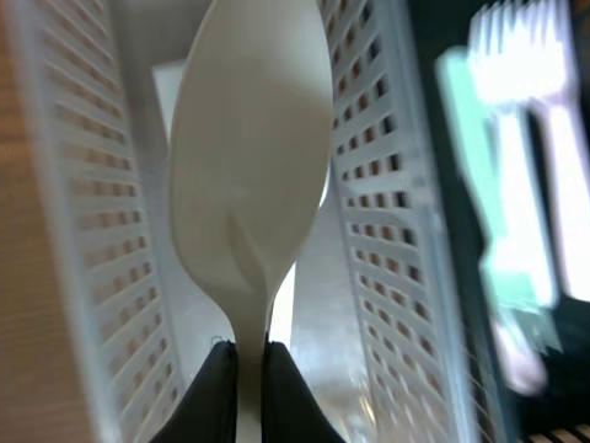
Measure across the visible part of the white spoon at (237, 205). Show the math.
Real size ≈ 3.0 cm
Edge pixels: (171, 199), (314, 214)
Apparent size = √((314 - 171)² + (214 - 199)²) = 144 px
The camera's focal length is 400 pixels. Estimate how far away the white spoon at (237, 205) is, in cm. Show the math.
Depth = focal length × real size / apparent size = 400 × 3.0 / 144 = 8.3 cm
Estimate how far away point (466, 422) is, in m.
0.132
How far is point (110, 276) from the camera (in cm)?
15.6
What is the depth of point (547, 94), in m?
0.205
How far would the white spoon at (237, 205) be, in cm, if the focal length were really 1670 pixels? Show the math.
Depth = focal length × real size / apparent size = 1670 × 3.0 / 144 = 34.8 cm
